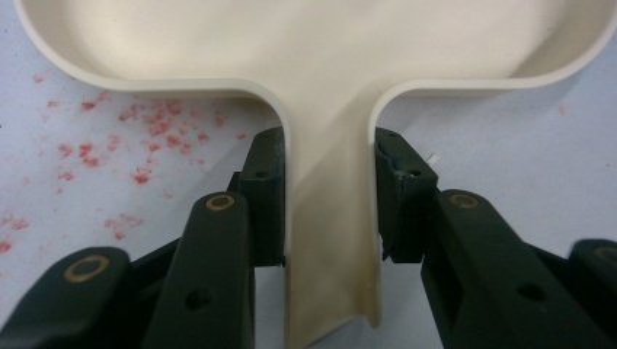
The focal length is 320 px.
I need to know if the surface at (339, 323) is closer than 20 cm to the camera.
Yes.
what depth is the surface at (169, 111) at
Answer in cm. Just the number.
10.9
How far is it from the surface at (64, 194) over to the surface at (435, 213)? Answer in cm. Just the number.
12.0
